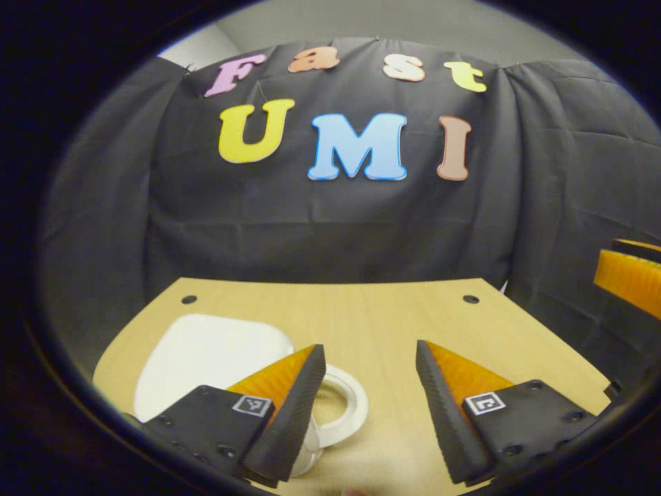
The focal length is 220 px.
Seen from the camera, the point at (204, 200) lies at a depth of 34.8 in.
Seen from the camera, the point at (533, 308) lies at a depth of 21.2 in.
Seen from the camera, the point at (248, 167) lies at a depth of 33.2 in.
Seen from the camera, the point at (426, 98) lies at a depth of 27.8 in.
Seen from the camera, the point at (306, 108) lies at a depth of 30.1 in.
Seen from the camera, the point at (411, 247) lies at a depth of 33.9 in.
The range from the camera to the point at (410, 189) is 32.1 in.
The distance separating the point at (426, 98) and the point at (248, 167) is roughly 33.7 in.
